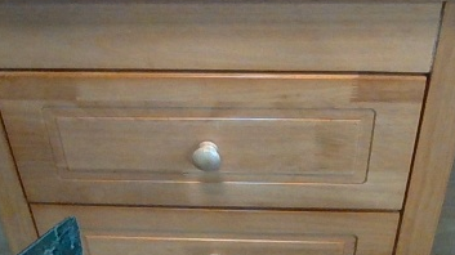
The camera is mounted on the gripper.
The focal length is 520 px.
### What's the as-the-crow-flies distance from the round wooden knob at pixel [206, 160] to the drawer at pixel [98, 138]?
4.1in

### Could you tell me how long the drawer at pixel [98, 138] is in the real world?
14.6in

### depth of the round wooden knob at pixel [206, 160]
17.8in

